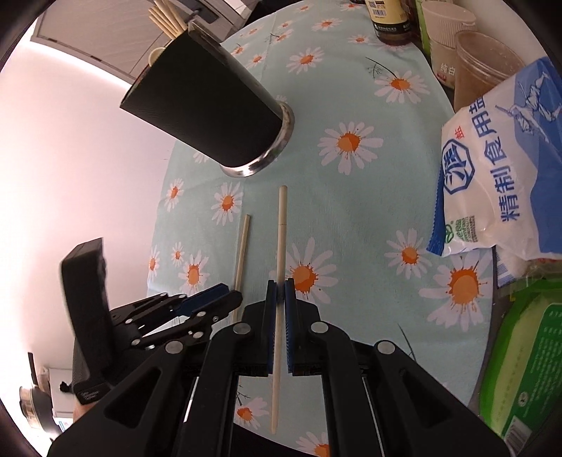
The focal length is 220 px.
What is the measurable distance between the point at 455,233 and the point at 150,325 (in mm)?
255

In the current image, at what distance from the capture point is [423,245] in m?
0.135

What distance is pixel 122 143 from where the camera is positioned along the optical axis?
1.105 m

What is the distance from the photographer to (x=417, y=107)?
0.150 m

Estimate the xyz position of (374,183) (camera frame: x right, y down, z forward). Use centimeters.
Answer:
(8.1, -4.2, 16.6)

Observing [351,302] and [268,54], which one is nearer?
[351,302]

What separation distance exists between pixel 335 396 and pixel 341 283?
124mm

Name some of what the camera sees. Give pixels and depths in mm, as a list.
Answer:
- black utensil cup (211, 120): 169 mm
- pale chopstick (281, 246): 133 mm

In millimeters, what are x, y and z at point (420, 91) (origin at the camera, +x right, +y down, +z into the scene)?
(145, -145, 148)

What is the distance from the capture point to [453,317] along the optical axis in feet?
0.360

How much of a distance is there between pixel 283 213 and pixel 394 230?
0.290ft

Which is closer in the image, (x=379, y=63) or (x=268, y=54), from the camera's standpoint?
(x=379, y=63)

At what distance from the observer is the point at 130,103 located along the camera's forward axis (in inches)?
4.92

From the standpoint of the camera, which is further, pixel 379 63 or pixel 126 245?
pixel 126 245

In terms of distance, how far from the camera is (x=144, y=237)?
1314mm

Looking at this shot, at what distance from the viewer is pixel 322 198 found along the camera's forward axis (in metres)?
0.189

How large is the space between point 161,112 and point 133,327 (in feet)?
0.603

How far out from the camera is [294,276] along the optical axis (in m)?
0.189
